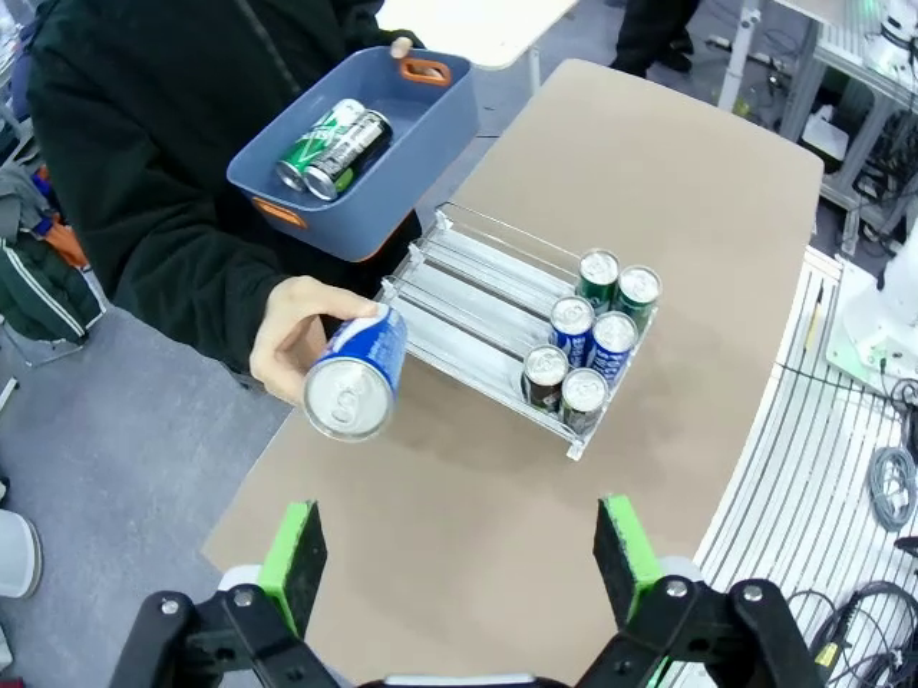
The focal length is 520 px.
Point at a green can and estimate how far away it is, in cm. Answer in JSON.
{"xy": [597, 264], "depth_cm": 61.9}
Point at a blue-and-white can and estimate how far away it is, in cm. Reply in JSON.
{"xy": [571, 311], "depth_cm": 59.7}
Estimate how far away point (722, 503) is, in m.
0.729
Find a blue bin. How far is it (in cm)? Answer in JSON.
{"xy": [422, 158], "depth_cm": 53.6}
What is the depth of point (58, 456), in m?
1.756
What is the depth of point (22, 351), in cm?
200.0
